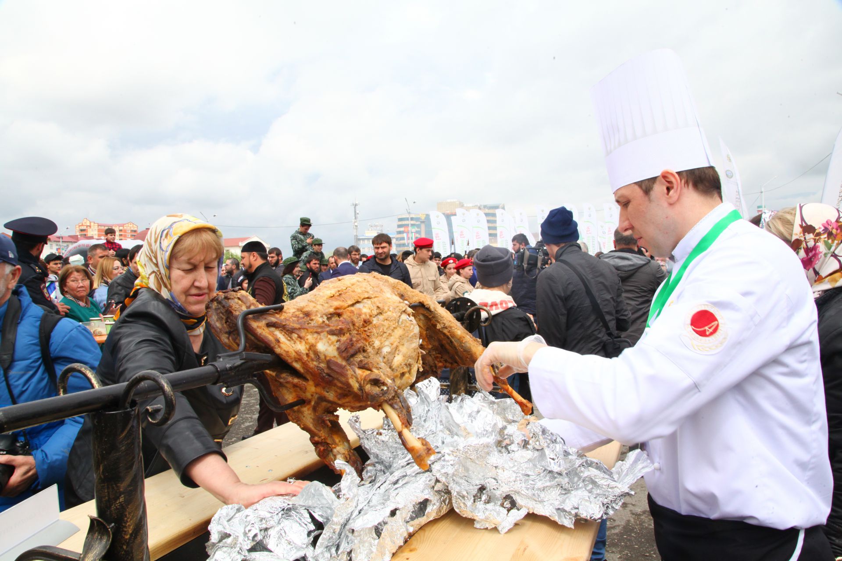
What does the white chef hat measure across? about 8.8 inches
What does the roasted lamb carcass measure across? about 16.9 inches
